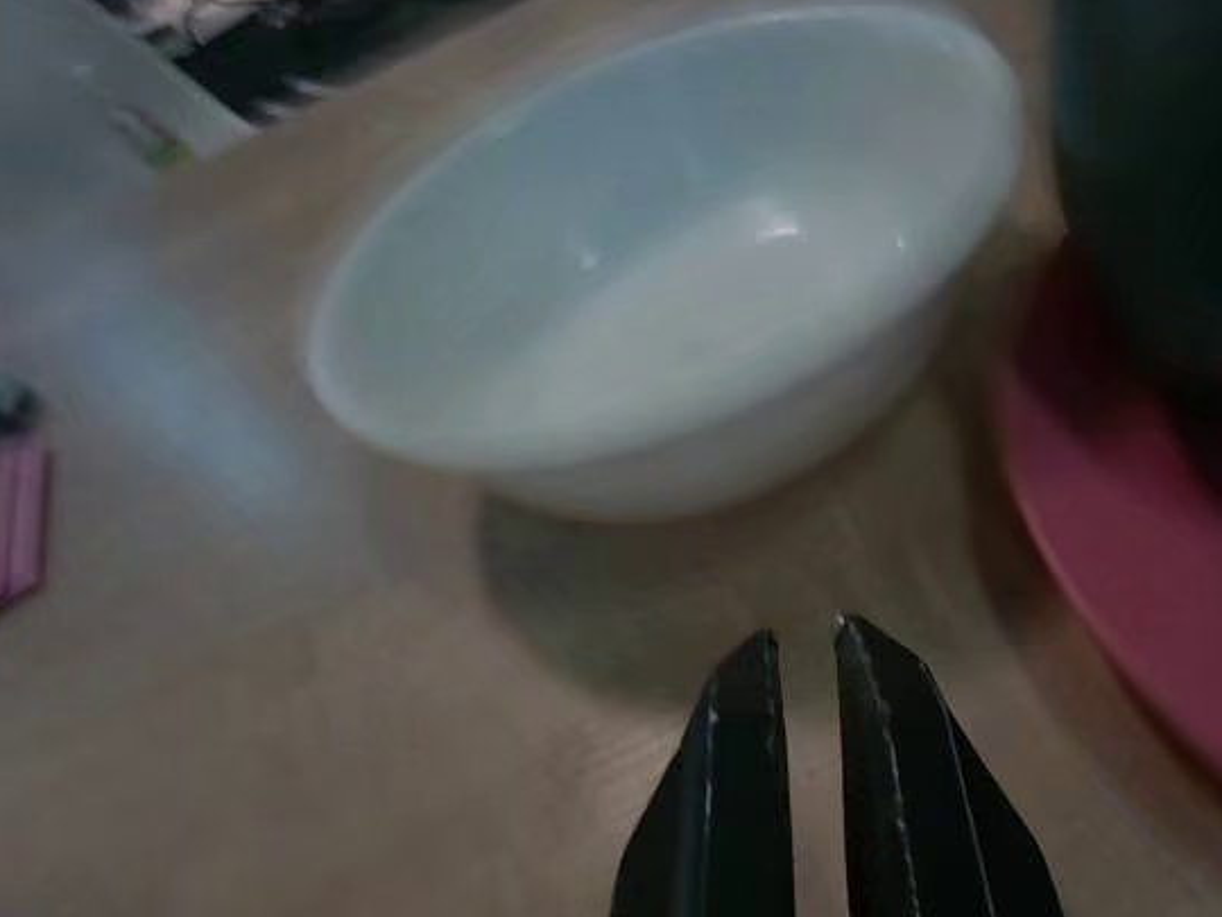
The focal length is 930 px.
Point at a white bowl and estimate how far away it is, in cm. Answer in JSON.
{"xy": [646, 297], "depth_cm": 23.5}
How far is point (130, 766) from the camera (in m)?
0.202
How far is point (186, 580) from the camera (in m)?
0.240
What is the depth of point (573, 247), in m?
0.238
